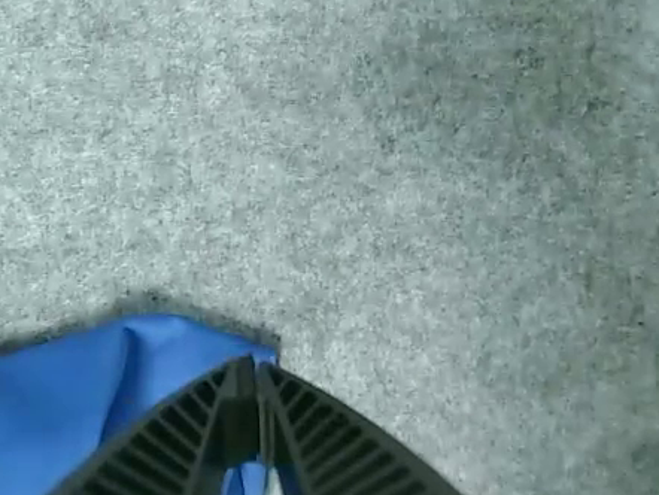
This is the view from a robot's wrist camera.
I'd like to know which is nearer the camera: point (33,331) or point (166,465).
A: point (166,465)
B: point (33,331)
A: point (166,465)
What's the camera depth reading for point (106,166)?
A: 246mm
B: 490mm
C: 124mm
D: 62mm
A: 246mm
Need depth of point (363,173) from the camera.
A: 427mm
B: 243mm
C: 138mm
B: 243mm
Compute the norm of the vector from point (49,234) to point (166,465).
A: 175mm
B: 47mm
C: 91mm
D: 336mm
A: 175mm
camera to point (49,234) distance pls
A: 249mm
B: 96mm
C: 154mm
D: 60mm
A: 249mm
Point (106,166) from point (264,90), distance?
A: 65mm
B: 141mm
A: 65mm
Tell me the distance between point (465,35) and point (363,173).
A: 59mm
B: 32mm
A: 59mm
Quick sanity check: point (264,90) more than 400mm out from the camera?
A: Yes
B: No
B: No
